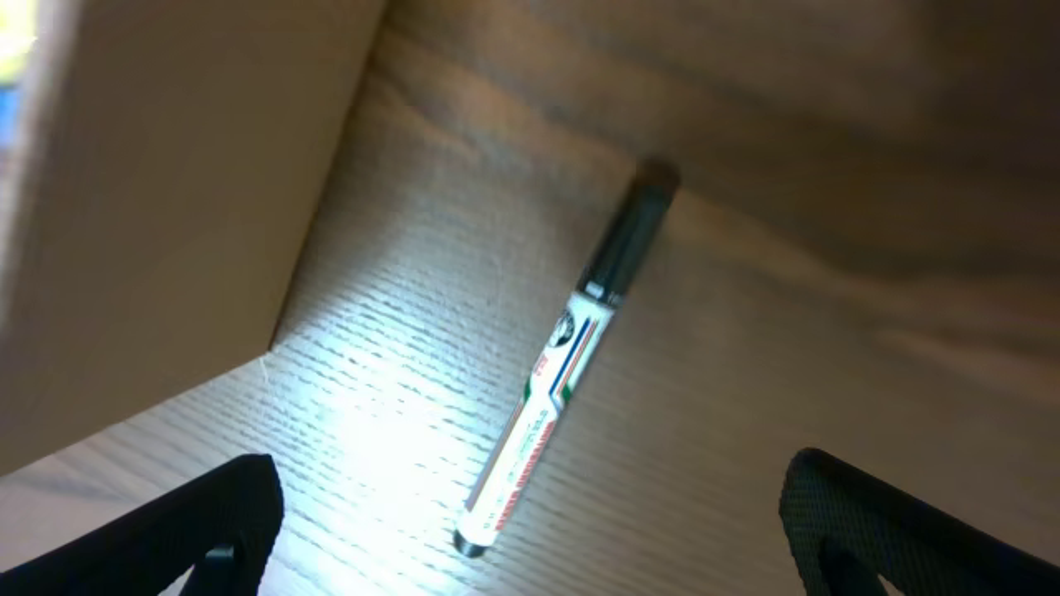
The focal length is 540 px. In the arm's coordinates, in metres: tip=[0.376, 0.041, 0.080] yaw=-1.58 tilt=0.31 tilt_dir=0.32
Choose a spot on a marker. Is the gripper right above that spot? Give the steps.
Marker: pixel (598, 297)
Spot straight below the gripper: (550, 373)
Gap right in the picture ~ 0.015 m
Gap up in the picture ~ 0.024 m
Picture right, in the arm's axes = (cos(yaw), sin(yaw)) = (cos(-1.58), sin(-1.58)) = (-0.009, -1.000)
Picture up, in the arm's axes = (-sin(yaw), cos(yaw)) = (1.000, -0.009)
Move = gap right * picture right + gap up * picture up = 0.015 * (-0.009, -1.000) + 0.024 * (1.000, -0.009) = (0.024, -0.015) m
Target = tip + move = (0.376, 0.041) + (0.024, -0.015) = (0.400, 0.026) m
Distance to move = sqrt(0.024**2 + (-0.015)**2) = 0.028 m
Lined up (within 0.02 m)? 0.028 >= 0.02, so no
